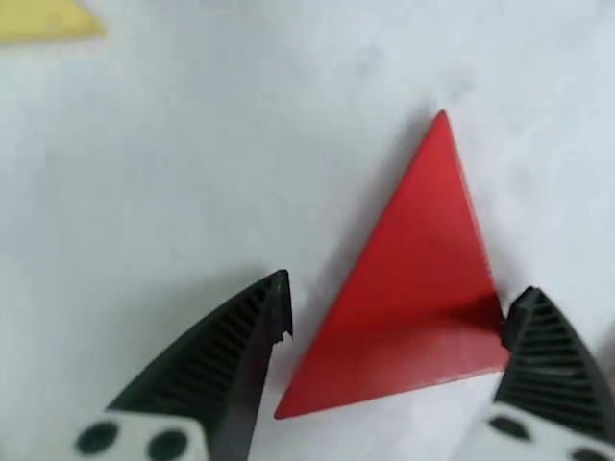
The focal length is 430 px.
Tell me how far into the scene the point at (549,145) sits, measured from the camera.

12.9 cm

What's the depth to the point at (465,27)?

12.8 cm

depth of the point at (380,252)

13.1 cm

